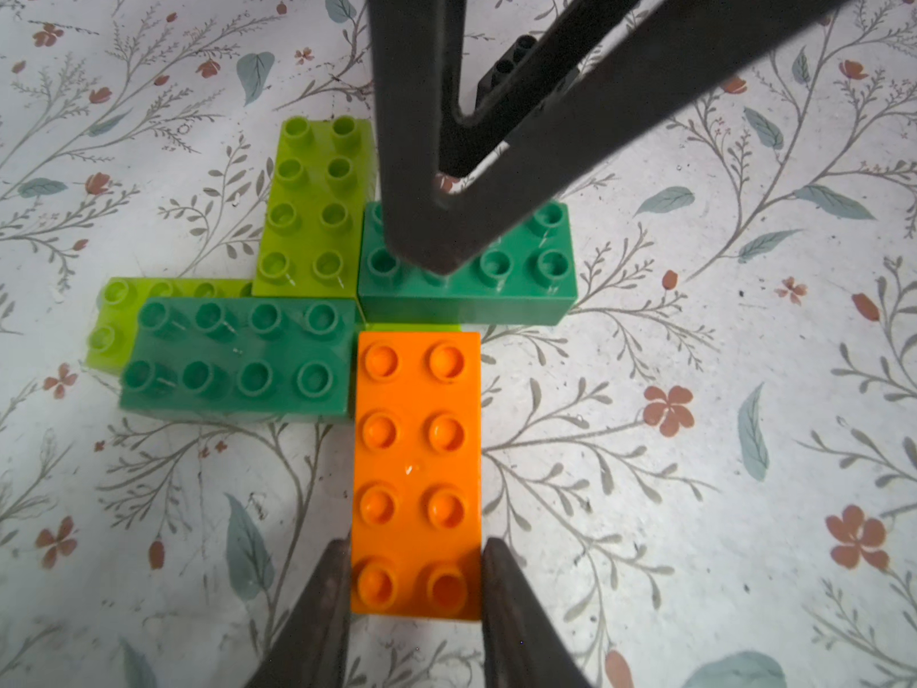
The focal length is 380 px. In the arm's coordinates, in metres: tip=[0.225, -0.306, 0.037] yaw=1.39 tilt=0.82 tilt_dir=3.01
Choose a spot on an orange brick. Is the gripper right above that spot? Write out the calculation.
Orange brick: pixel (416, 462)
Going straight down, the gripper lands at: (422, 557)
Gap right in the picture: about 0.000 m
Gap up in the picture: about 0.019 m
Picture right, in the arm's axes = (cos(yaw), sin(yaw)) = (cos(1.39), sin(1.39)) = (0.180, 0.984)
Picture up, in the arm's axes = (-sin(yaw), cos(yaw)) = (-0.984, 0.180)
Move = gap right * picture right + gap up * picture up = 0.000 * (0.180, 0.984) + 0.019 * (-0.984, 0.180) = (-0.019, 0.003) m
New position = tip + move = (0.225, -0.306) + (-0.019, 0.003) = (0.206, -0.303) m
Length of the move = sqrt((-0.019)^2 + 0.003^2) = 0.019 m
Lined up (within 0.02 m)? 0.019 < 0.02, so yes
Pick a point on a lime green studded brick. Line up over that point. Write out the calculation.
Lime green studded brick: pixel (324, 175)
Going straight down, the gripper lands at: (422, 557)
Gap right in the picture: about -0.028 m
Gap up in the picture: about 0.098 m
Picture right, in the arm's axes = (cos(yaw), sin(yaw)) = (cos(1.39), sin(1.39)) = (0.180, 0.984)
Picture up, in the arm's axes = (-sin(yaw), cos(yaw)) = (-0.984, 0.180)
Move = gap right * picture right + gap up * picture up = -0.028 * (0.180, 0.984) + 0.098 * (-0.984, 0.180) = (-0.101, -0.010) m
New position = tip + move = (0.225, -0.306) + (-0.101, -0.010) = (0.124, -0.316) m
Length of the move = sqrt((-0.101)^2 + (-0.010)^2) = 0.101 m
Already lined up (within 0.02 m)? 0.101 >= 0.02, so no
